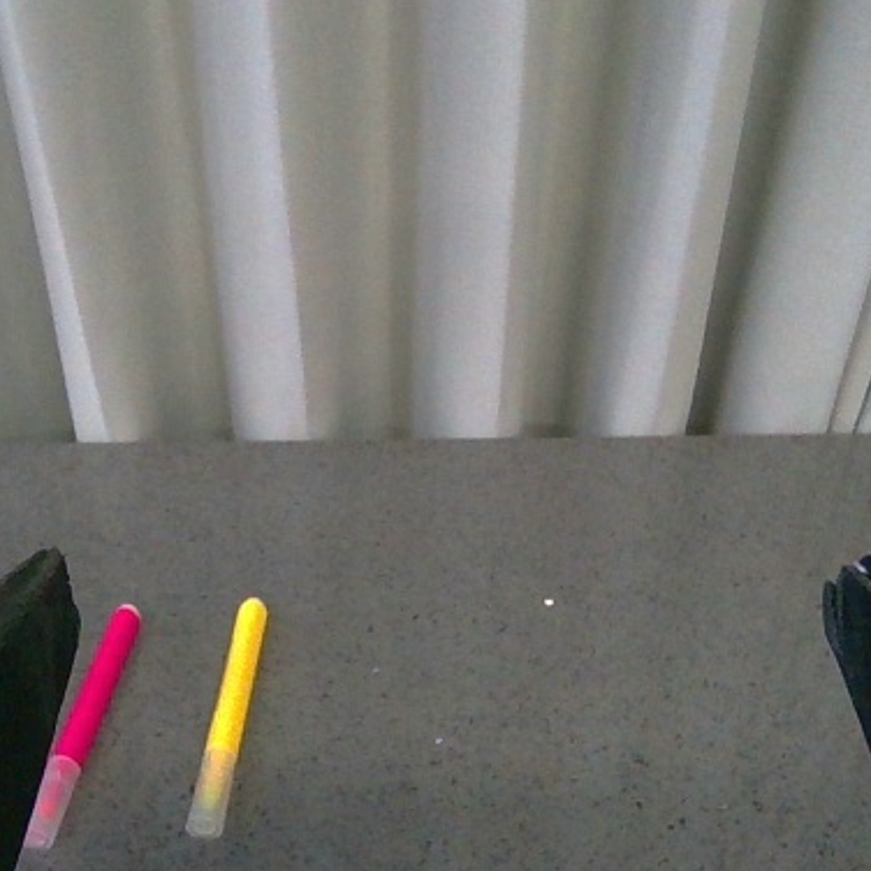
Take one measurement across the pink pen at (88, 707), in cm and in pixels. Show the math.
True size ≈ 13.0 cm
Edge pixels: (32, 846), (131, 606)
Size in pixels = √((131 − 32)² + (846 − 606)²) = 260 px
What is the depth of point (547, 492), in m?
0.601
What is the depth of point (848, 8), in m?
0.510
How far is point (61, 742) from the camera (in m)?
0.420
